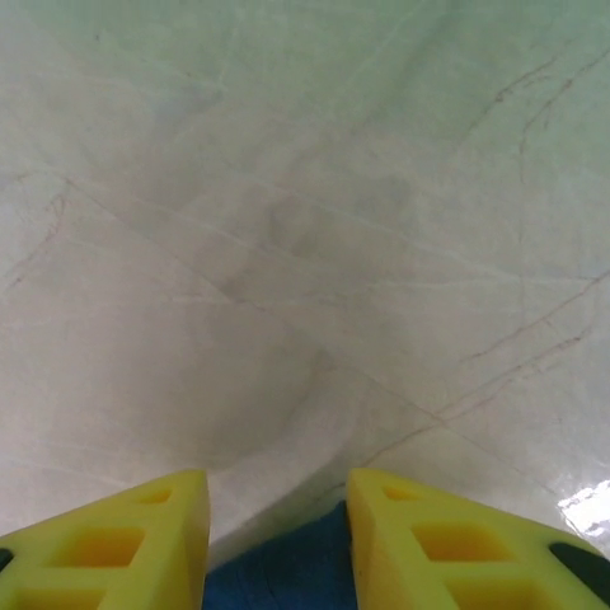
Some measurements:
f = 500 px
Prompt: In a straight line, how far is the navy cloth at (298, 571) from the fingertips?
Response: 18 mm

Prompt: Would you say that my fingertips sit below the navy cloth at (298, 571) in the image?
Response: no

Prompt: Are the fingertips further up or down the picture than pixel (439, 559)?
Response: up

